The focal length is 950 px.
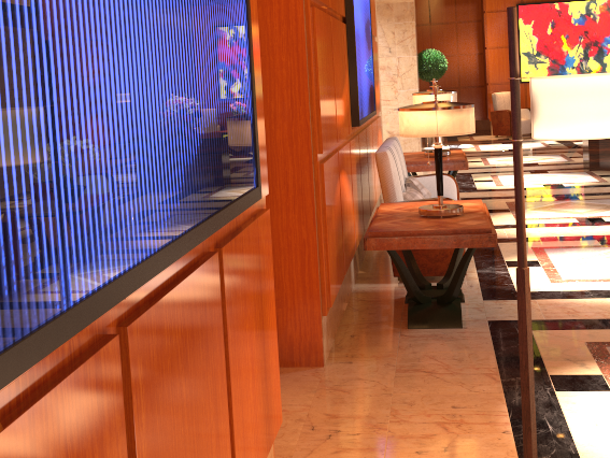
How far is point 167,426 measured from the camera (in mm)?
1991

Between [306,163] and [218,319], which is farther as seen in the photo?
[306,163]

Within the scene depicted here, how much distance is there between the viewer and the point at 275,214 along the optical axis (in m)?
4.88

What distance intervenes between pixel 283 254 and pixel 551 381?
4.67 ft

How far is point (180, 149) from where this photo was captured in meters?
1.95

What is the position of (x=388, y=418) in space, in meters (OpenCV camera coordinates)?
(0.36, 0.81, 4.20)

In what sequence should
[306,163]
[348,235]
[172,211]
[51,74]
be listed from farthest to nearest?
1. [348,235]
2. [306,163]
3. [172,211]
4. [51,74]

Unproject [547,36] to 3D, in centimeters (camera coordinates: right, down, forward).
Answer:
(529, -423, 2082)

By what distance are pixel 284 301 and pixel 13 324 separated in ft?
12.5

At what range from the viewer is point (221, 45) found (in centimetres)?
236

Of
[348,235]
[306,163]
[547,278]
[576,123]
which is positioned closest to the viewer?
[576,123]

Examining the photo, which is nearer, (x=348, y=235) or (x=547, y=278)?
(x=348, y=235)

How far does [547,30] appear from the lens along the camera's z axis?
20809 mm

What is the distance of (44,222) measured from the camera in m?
1.26

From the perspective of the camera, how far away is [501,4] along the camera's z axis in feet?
68.5

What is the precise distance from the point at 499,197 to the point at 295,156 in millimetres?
6654

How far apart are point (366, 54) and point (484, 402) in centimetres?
397

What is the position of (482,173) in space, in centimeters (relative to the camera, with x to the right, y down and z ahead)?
(252, -80, 1367)

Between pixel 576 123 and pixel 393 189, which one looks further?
pixel 393 189

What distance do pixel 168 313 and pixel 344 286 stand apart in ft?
13.8

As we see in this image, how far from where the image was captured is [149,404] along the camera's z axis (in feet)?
6.14

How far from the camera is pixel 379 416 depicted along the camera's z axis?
422cm

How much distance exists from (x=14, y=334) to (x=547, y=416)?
3332 millimetres
